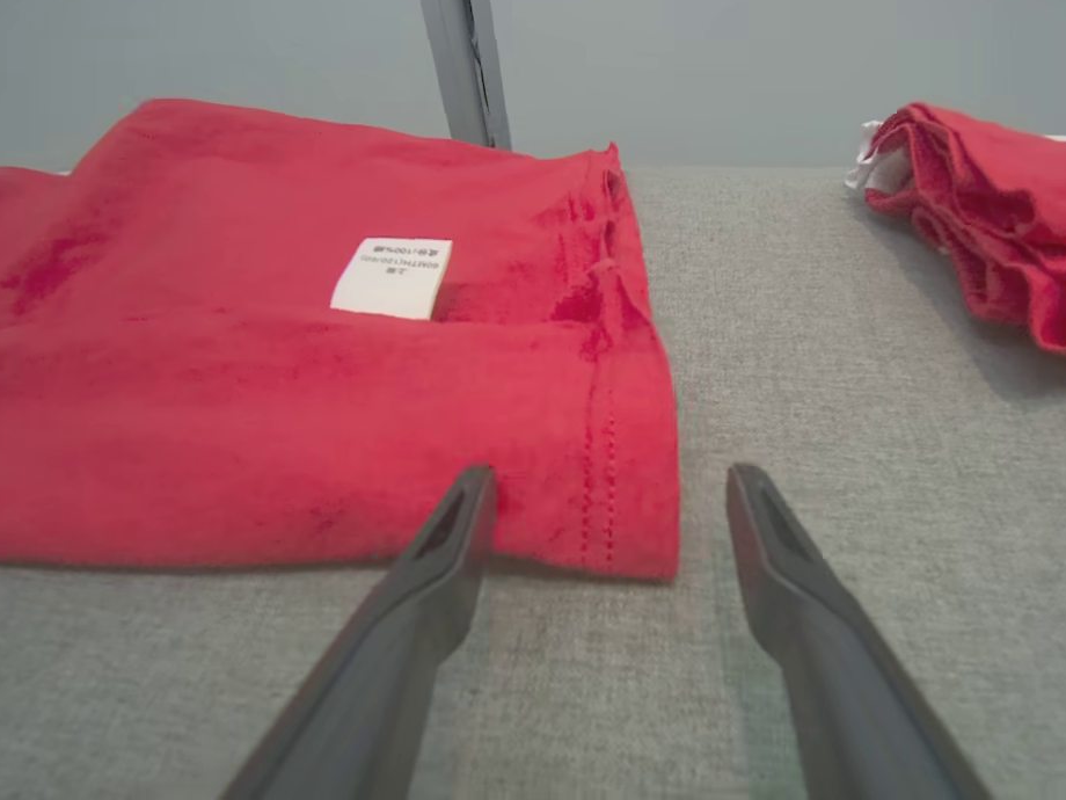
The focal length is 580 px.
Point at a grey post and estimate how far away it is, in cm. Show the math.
Pixel: (461, 51)
Endpoints: (434, 62), (497, 52)
Apparent span = √((497 - 434)² + (62 - 52)²) = 64 px
Physical span ≈ 6.6 cm
Depth = focal length · physical span / apparent span = 580 · 6.6 / 64 = 59.8 cm
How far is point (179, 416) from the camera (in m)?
0.126
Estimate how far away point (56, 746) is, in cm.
9.2
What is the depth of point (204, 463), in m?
0.117
